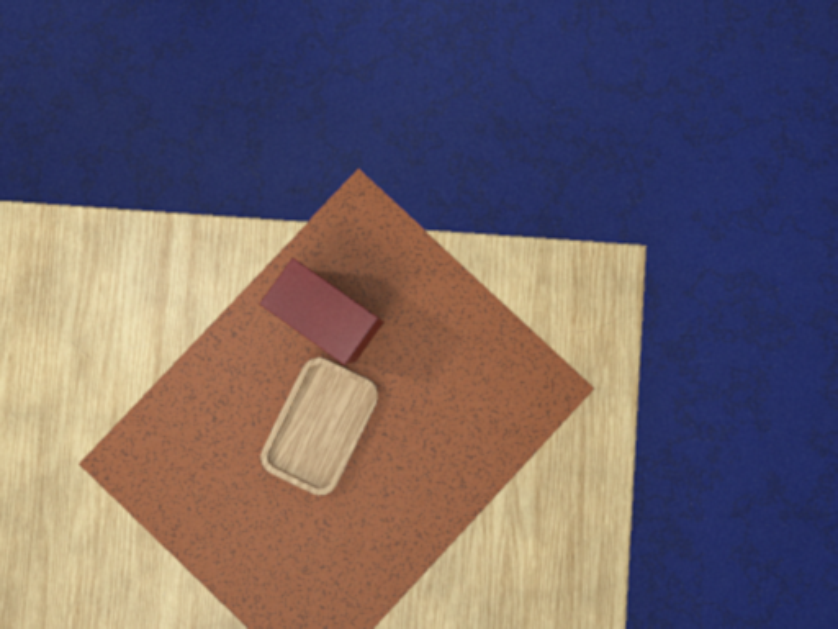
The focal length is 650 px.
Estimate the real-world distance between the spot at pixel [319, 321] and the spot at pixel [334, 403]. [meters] Around 0.114 m.
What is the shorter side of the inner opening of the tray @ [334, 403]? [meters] Around 0.065 m.
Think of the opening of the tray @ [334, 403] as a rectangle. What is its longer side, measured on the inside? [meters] Around 0.105 m.
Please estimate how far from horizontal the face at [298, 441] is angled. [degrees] Around 0°.
